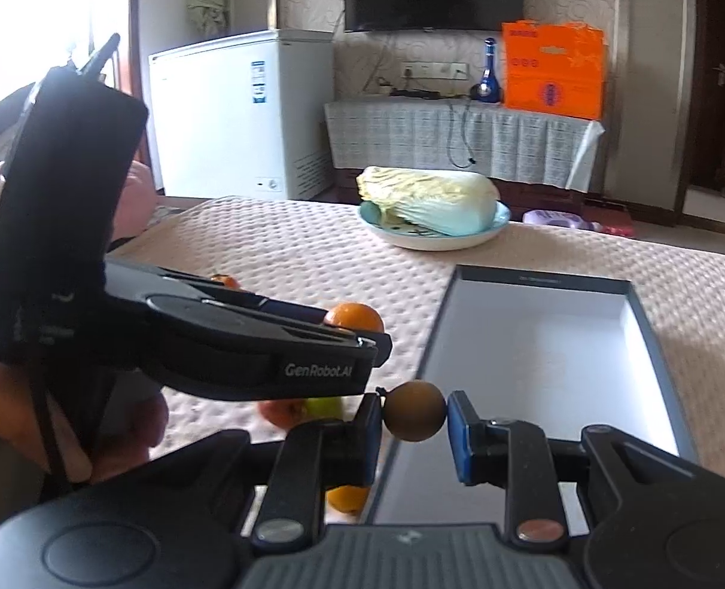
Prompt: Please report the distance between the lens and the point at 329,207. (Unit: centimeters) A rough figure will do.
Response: 71 cm

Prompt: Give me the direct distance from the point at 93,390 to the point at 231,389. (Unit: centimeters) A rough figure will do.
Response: 6 cm

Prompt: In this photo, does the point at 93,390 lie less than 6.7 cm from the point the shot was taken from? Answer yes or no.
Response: no

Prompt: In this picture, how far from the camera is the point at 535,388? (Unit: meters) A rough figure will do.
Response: 0.31 m

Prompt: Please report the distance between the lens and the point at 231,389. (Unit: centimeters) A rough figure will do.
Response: 12 cm

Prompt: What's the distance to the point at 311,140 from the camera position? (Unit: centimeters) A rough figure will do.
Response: 209 cm

